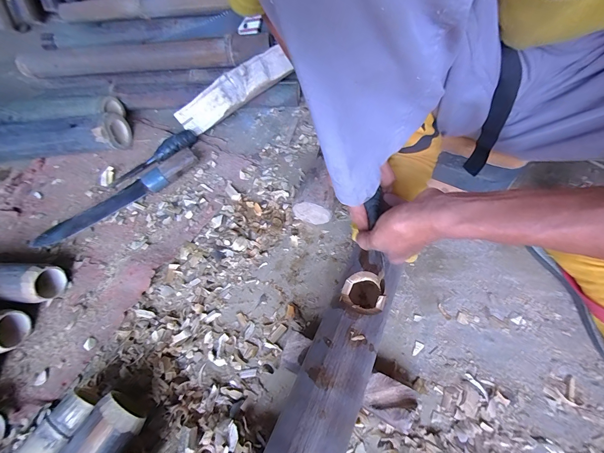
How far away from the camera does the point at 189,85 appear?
67.9cm

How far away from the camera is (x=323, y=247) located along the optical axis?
48.8 centimetres

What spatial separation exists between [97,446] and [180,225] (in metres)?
0.319

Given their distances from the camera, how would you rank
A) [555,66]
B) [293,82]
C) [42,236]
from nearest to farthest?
[555,66] < [42,236] < [293,82]

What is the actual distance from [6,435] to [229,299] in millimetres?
301

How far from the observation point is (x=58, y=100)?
26.79 inches

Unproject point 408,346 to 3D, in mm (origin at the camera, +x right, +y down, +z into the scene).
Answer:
(141, 158, 394)

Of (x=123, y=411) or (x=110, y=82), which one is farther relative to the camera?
(x=110, y=82)

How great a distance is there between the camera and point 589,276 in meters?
0.375

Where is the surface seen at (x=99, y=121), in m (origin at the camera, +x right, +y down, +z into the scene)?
(-0.406, -0.211, 0.597)

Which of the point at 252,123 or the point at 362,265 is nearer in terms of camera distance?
the point at 362,265

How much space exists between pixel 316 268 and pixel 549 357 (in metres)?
0.320

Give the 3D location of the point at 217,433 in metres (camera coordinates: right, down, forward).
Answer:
(-0.095, 0.233, 0.335)

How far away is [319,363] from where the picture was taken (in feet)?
1.004

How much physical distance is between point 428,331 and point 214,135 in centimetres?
56.4

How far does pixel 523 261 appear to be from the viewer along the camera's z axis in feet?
1.464

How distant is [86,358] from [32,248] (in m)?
0.248

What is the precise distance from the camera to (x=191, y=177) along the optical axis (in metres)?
0.584

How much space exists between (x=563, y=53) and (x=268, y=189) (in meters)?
0.429

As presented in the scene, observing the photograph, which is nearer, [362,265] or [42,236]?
[362,265]

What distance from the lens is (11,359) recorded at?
16.15 inches

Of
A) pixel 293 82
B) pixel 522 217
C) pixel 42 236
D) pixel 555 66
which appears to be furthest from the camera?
pixel 293 82

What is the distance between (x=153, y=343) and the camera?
0.419 meters
